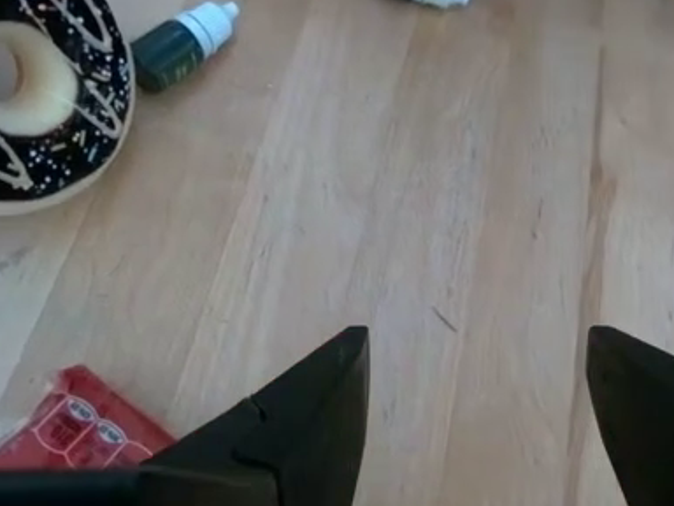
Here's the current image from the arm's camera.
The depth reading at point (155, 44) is 22 centimeters.
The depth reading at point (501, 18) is 26 centimeters.
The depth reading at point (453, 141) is 24 centimeters.
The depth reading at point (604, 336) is 9 centimeters.
